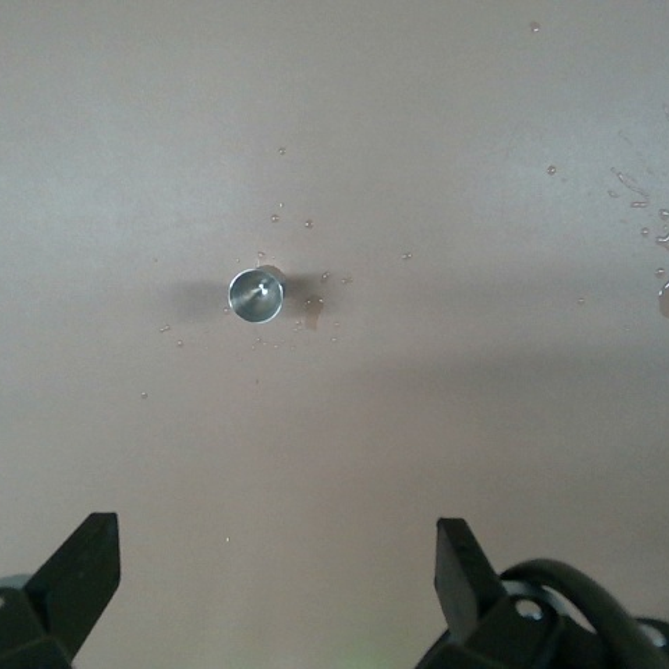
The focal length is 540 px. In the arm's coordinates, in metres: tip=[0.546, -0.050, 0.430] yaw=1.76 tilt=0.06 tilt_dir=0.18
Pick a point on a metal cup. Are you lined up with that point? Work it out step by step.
Metal cup: pixel (257, 289)
Going straight down, the gripper lands at: (303, 337)
Gap right in the picture ≈ -0.040 m
Gap up in the picture ≈ 0.059 m
Picture right, in the arm's axes = (cos(yaw), sin(yaw)) = (cos(1.76), sin(1.76)) = (-0.188, 0.982)
Picture up, in the arm's axes = (-sin(yaw), cos(yaw)) = (-0.982, -0.188)
Move = gap right · picture right + gap up · picture up = -0.040 · (-0.188, 0.982) + 0.059 · (-0.982, -0.188) = (-0.050, -0.050) m
Goal = tip + move = (0.546, -0.050) + (-0.050, -0.050) = (0.496, -0.100) m
Length of the move = √((-0.050)² + (-0.050)²) = 0.071 m
Lined up (within 0.02 m)? 0.071 ≥ 0.02, so no
